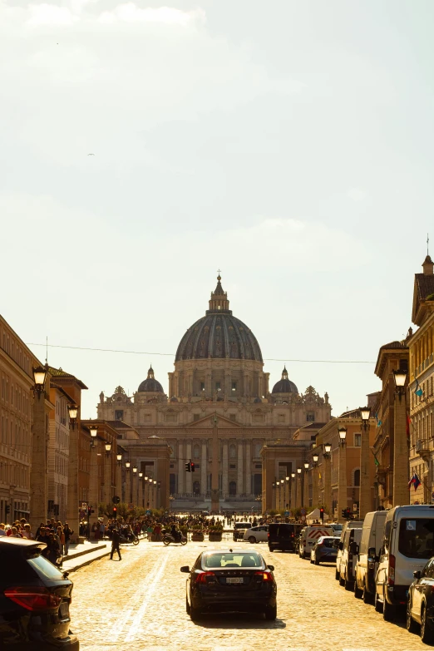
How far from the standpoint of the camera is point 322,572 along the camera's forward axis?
143ft

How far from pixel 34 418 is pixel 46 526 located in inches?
140

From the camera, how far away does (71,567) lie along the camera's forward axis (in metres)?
42.6

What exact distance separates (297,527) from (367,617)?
50.2 meters

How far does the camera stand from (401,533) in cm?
2417

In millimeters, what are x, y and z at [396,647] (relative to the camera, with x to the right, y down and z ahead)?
(2588, 4647, 18984)

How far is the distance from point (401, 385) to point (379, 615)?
1392 cm

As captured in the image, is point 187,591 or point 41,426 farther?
point 41,426

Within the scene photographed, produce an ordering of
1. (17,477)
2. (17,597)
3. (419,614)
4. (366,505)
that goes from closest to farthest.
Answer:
(17,597) < (419,614) < (366,505) < (17,477)

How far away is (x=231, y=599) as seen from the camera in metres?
23.3

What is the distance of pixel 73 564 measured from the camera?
45.6 m

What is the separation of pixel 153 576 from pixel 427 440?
94.5 ft

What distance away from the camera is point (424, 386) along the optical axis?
6806 cm

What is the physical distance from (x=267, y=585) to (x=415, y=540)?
2.87 metres

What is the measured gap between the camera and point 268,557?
5816 cm

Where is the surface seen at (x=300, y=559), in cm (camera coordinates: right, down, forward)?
(368, 1029, 5788)

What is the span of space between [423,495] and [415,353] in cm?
975

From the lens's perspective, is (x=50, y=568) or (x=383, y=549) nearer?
(x=50, y=568)

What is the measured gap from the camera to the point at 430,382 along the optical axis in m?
65.4

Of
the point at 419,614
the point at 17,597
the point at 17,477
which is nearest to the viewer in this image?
the point at 17,597

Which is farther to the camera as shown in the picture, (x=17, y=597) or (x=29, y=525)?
(x=29, y=525)

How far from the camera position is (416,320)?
74.1 m

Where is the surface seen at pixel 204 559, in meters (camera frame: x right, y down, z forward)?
(-0.24, 4.32, 24.30)
